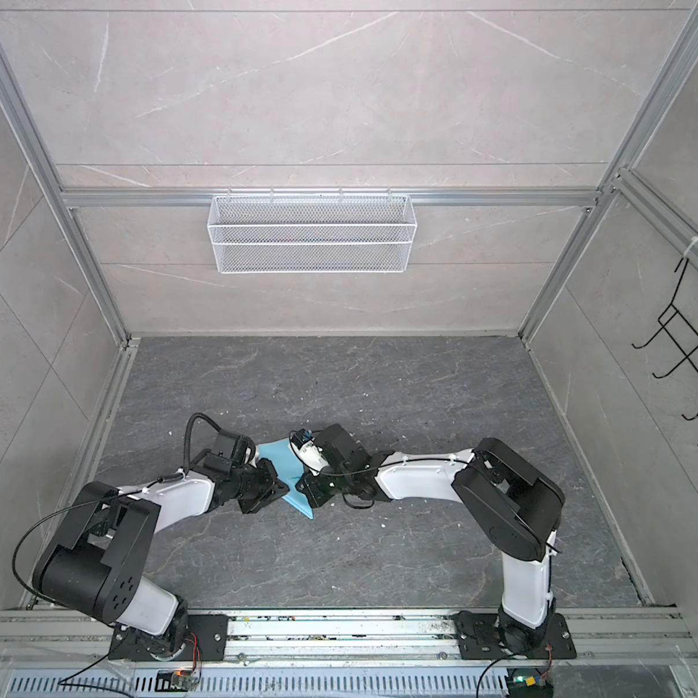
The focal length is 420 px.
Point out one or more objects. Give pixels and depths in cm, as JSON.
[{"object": "aluminium mounting rail", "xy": [32, 639], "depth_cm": 75.9}]
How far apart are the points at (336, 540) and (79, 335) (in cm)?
78.8
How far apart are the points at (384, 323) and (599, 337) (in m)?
0.530
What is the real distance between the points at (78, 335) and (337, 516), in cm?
76.5
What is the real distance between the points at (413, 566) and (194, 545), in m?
0.437
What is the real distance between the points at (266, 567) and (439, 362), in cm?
70.0
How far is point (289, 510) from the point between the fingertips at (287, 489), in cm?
4.5
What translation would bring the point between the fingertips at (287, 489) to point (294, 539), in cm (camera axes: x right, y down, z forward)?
1.5, 8.9, -4.4
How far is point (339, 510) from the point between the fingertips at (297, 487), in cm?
10.4
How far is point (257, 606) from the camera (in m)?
0.787
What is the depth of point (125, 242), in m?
1.042
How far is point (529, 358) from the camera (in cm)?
124.7
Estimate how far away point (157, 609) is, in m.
0.608
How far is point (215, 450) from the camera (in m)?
0.748
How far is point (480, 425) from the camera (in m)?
1.044
